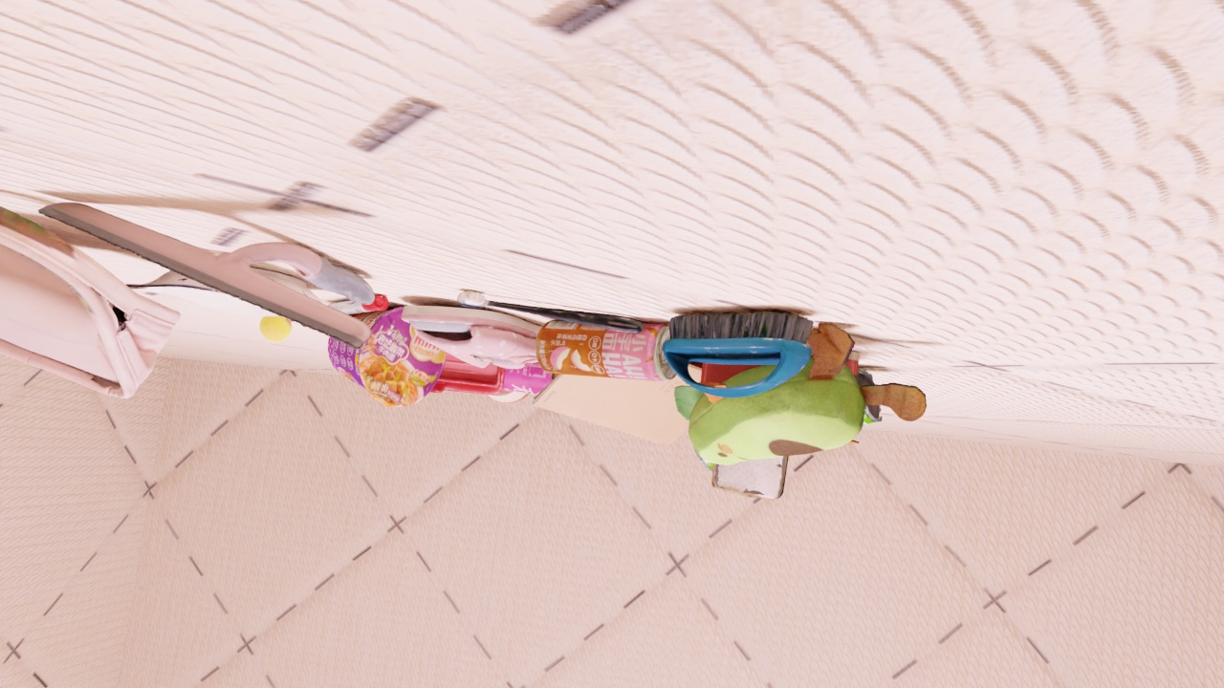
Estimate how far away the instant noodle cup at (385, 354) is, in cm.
99.2
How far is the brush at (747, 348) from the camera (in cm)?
74.7
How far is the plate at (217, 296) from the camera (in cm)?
84.6
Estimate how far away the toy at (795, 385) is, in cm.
85.2
